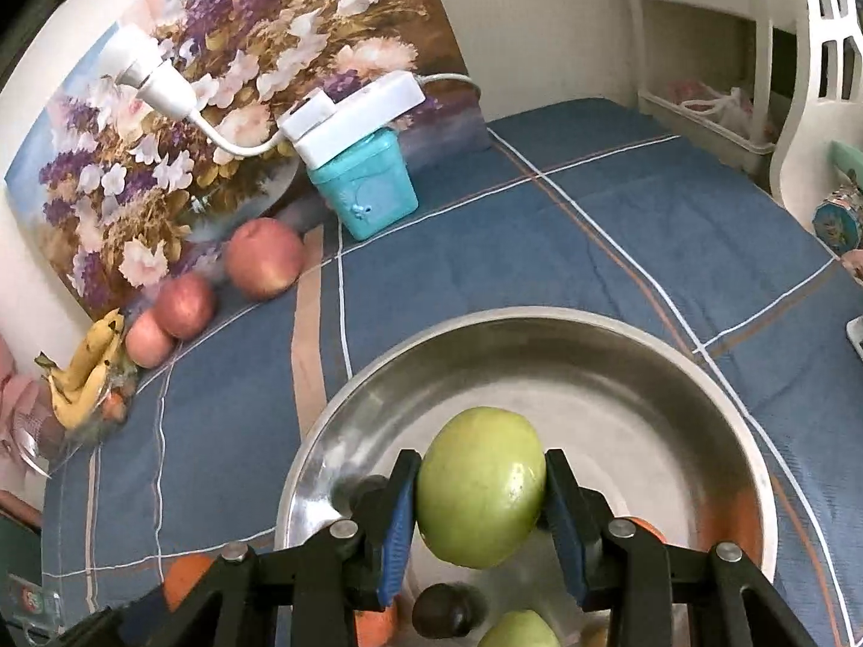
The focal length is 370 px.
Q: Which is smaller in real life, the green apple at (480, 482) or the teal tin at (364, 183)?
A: The green apple
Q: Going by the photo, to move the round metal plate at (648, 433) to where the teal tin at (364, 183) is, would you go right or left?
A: Left
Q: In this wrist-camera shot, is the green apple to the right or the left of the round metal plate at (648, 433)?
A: Left
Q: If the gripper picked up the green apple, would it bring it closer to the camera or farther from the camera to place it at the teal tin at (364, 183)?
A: Farther
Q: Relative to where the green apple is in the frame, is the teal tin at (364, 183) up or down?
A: Up
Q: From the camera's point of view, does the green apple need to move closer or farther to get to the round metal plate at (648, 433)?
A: Farther
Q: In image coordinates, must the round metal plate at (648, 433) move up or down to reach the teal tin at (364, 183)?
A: Up
